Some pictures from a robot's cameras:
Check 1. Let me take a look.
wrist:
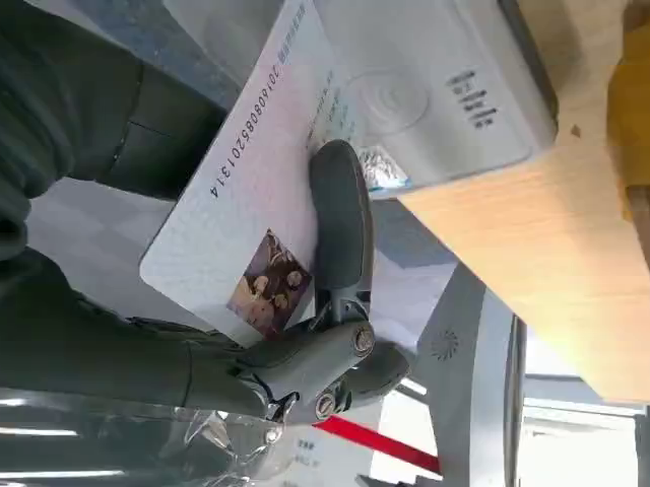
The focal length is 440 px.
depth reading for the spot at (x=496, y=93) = 13.0 cm.
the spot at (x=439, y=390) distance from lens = 121.7 cm.
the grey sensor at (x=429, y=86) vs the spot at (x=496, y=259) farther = The spot at (x=496, y=259).
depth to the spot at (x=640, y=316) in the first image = 30.0 cm.
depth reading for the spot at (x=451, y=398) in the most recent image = 118.3 cm.
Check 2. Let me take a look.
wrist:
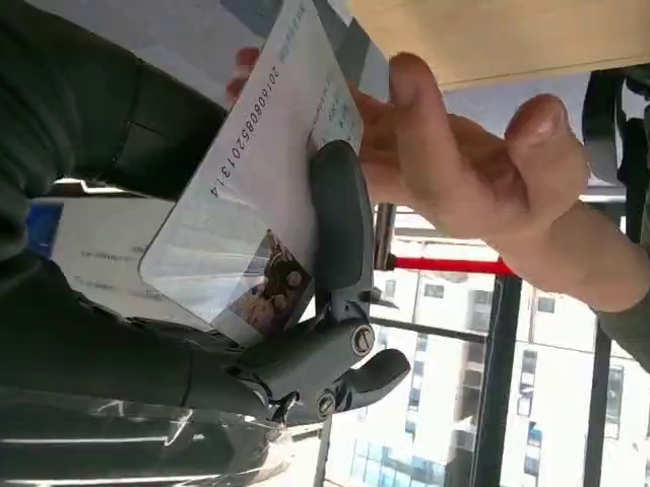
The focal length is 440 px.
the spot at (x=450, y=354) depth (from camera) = 355.1 cm.
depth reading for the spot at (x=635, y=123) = 95.5 cm.
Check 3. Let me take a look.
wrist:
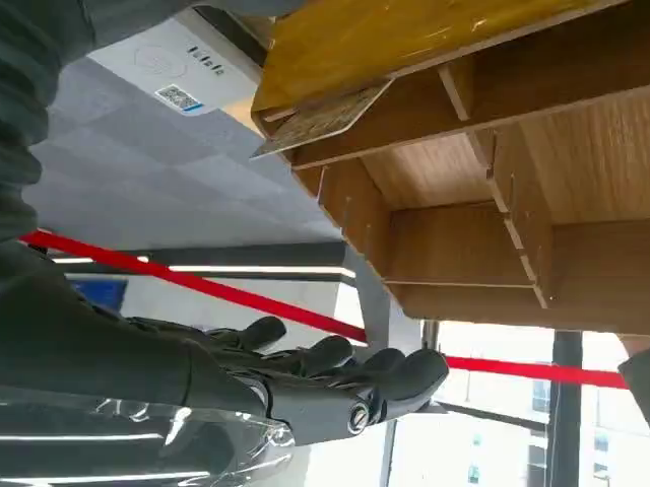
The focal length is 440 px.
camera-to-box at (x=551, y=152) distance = 21.9 cm.
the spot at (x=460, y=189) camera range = 26.5 cm.
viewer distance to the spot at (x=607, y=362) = 342.9 cm.
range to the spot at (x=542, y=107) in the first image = 13.8 cm.
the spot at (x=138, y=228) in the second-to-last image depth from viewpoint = 422.4 cm.
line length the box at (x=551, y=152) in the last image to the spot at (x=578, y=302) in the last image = 8.3 cm.
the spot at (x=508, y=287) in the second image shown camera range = 327.4 cm.
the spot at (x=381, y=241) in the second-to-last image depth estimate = 160.9 cm.
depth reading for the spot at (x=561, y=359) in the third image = 318.7 cm.
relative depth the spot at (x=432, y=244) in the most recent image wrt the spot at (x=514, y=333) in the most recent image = -360.3 cm.
